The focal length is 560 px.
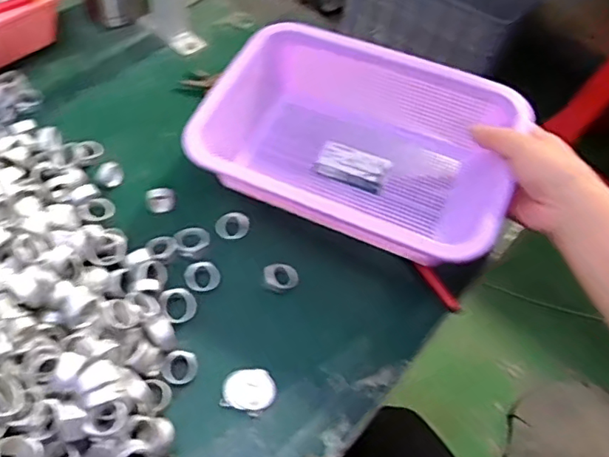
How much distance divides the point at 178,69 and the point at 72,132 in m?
0.140

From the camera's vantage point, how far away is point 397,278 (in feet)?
1.644

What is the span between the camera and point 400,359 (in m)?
0.462

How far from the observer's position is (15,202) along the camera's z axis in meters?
0.443

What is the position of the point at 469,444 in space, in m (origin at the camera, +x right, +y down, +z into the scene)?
(0.341, 0.450, 1.205)

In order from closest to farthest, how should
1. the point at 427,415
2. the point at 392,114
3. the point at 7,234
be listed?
the point at 7,234, the point at 392,114, the point at 427,415

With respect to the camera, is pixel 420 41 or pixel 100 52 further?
pixel 420 41

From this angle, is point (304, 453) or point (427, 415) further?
point (427, 415)

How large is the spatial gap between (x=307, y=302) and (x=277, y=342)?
0.048 metres

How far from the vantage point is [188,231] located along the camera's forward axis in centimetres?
49.1

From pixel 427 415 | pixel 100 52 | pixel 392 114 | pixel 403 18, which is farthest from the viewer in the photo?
pixel 403 18

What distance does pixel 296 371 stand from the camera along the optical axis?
1.449 feet

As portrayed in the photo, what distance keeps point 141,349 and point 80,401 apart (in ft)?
0.220

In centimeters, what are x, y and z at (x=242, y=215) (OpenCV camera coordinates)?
(-5.7, -1.2, 50.1)

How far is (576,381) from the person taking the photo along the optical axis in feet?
4.166

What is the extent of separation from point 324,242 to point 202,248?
111 millimetres

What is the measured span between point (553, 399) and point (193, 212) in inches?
39.98

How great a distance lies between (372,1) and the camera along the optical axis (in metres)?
1.669

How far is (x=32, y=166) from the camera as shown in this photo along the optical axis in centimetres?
50.4

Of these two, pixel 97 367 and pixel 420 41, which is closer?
pixel 97 367

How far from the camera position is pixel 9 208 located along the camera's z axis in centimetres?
42.8

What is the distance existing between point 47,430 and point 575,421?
1150mm

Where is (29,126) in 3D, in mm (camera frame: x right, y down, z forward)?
(-271, -101, 525)
